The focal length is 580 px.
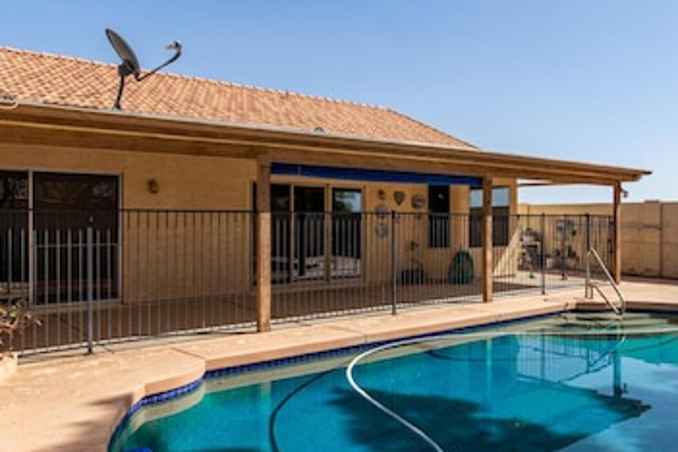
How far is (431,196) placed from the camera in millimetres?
19850

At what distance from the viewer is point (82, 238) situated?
13384 millimetres

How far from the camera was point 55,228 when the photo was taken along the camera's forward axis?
1317 cm

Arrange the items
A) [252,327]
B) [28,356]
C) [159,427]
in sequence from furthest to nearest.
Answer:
[252,327] → [28,356] → [159,427]

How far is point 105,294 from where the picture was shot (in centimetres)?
1398

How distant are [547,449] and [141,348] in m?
6.61

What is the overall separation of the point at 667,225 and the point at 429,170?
37.0ft

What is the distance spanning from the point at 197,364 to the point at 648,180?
1546cm

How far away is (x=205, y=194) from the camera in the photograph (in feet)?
49.0

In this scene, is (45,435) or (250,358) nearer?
(45,435)

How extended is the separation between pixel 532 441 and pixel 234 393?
439cm

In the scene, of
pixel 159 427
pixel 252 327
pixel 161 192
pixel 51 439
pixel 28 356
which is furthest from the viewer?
pixel 161 192

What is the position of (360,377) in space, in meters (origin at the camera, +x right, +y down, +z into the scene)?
(0.39, 2.58, 9.97)

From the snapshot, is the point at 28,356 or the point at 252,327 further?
the point at 252,327

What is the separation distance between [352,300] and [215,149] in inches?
234

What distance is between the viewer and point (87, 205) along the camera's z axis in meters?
13.7

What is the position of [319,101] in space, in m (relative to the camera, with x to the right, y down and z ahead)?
(-0.66, -4.64, 21.41)

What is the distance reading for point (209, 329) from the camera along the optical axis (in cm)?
1138

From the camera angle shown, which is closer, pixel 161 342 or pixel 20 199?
pixel 161 342

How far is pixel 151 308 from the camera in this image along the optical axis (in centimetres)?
1401

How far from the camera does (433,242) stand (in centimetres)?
2004

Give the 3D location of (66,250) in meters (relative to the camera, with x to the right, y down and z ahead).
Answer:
(-6.00, 0.52, 13.42)

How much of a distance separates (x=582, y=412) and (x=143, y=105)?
38.3 ft
